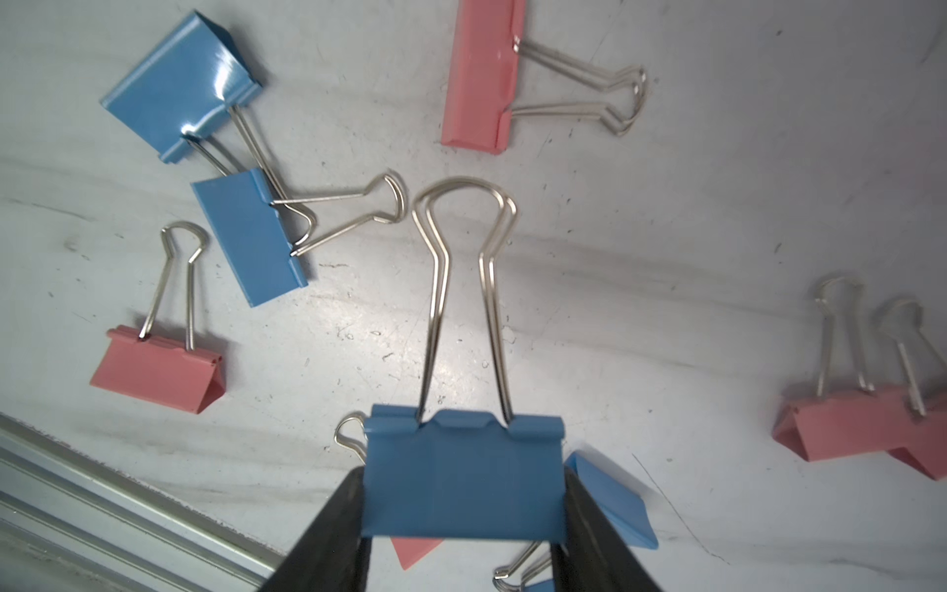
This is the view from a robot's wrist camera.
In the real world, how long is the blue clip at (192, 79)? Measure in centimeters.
Around 5.1 cm.
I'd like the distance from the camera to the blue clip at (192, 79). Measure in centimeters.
Around 12.6 cm.
